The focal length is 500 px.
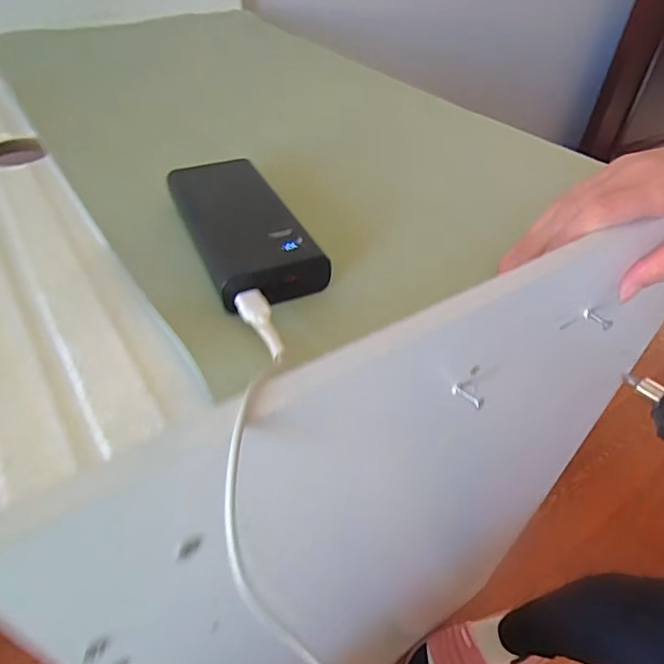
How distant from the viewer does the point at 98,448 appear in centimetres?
22.3

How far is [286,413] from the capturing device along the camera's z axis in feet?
0.60

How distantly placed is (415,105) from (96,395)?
0.47 metres

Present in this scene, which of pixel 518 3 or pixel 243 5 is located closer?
pixel 243 5

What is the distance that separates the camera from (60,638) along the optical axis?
0.20 meters

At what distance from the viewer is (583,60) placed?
1.58 meters

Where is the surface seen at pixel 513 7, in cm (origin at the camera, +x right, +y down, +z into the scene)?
(49.4, -88.5, 136.0)

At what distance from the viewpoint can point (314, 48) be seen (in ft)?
2.25

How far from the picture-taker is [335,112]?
0.57 metres

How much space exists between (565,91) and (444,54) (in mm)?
478

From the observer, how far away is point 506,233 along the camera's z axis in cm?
64.2

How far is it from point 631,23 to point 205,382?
1.78m

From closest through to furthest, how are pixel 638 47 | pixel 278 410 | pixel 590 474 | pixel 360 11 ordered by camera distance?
pixel 278 410 → pixel 590 474 → pixel 360 11 → pixel 638 47

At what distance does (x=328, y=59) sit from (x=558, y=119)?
4.684ft

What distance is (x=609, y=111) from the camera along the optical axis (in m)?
1.73

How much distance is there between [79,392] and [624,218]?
30.4cm

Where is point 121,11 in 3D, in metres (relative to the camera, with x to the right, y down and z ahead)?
(-0.325, -0.494, 0.769)

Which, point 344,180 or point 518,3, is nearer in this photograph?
point 344,180

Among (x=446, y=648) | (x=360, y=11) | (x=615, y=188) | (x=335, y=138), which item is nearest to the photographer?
(x=615, y=188)

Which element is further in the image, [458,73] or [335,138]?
[458,73]

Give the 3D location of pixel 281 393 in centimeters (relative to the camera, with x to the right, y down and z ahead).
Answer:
(-1.9, 2.3, 18.4)

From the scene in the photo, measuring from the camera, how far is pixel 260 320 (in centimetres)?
26.0

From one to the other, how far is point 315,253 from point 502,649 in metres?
0.73
